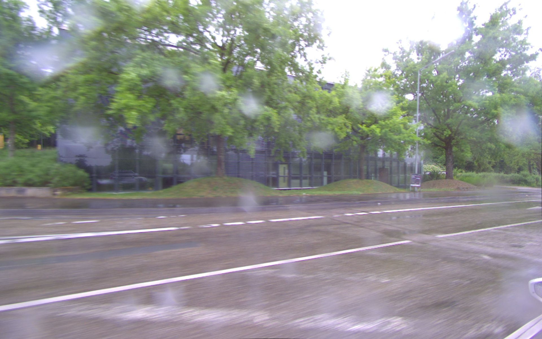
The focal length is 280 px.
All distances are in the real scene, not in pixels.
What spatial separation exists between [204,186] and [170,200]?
274 cm

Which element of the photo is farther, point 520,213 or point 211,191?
point 211,191

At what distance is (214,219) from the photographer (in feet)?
25.9

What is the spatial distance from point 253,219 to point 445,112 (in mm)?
25544

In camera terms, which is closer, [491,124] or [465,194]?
[465,194]

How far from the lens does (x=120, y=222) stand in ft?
23.8

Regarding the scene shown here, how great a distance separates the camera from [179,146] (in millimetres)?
21597

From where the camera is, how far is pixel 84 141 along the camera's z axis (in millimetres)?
18681

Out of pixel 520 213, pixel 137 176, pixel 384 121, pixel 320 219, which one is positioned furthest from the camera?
pixel 137 176

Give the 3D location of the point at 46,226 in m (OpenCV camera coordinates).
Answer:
(-5.37, 1.25, 6.57)

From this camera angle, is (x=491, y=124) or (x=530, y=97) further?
(x=491, y=124)

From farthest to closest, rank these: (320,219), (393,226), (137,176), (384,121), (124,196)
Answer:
(137,176)
(384,121)
(124,196)
(320,219)
(393,226)

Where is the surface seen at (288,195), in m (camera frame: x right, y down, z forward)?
(0.79, 1.12, 13.84)

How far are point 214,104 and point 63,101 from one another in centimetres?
699

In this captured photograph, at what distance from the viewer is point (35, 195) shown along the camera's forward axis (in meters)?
11.7

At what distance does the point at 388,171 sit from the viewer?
33.5 m

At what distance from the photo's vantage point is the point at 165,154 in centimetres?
2268

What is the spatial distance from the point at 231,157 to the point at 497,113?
20.1 metres

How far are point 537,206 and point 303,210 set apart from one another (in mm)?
11359

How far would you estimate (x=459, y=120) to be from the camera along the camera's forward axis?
2449 cm

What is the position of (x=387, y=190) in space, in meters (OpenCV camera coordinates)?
(7.92, 1.29, 19.27)

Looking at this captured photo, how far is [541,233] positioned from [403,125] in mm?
14065

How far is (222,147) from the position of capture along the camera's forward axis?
15481mm
